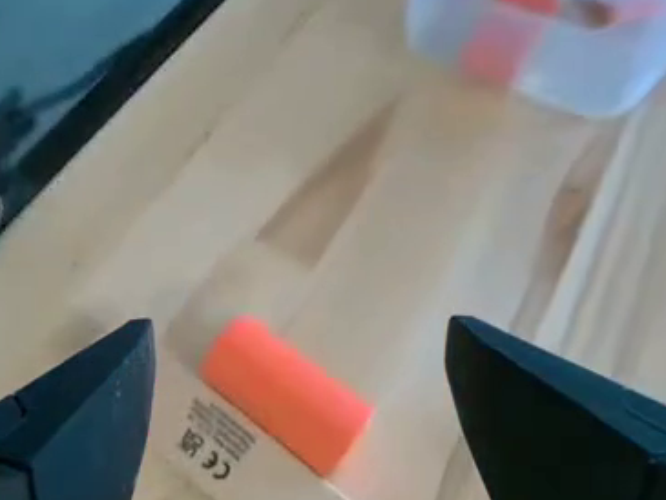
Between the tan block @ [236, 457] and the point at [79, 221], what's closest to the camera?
The tan block @ [236, 457]
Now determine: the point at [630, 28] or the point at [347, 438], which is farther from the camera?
The point at [630, 28]
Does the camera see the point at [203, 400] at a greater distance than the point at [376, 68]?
No
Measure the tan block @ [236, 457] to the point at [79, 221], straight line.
Roughly 13.5 cm
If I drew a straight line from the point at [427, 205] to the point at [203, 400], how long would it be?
Roughly 14.1 cm
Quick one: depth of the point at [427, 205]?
Roughly 29.1 cm
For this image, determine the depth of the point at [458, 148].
Roughly 30.9 cm
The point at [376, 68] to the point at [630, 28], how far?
Roughly 12.0 cm
